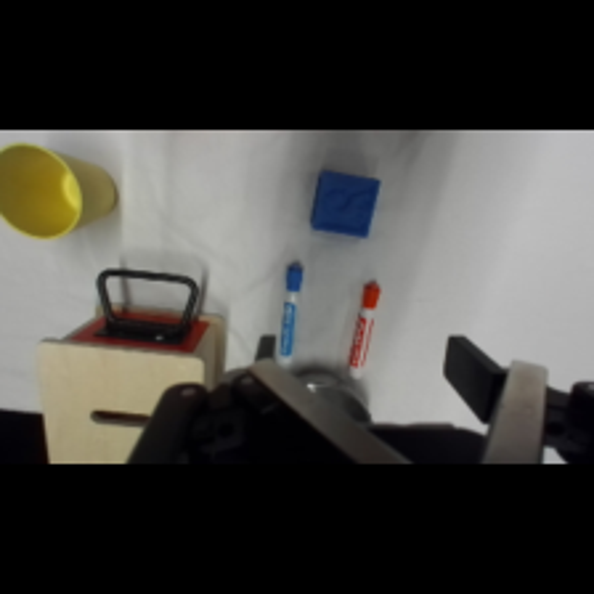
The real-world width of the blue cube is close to 5.3 centimeters.
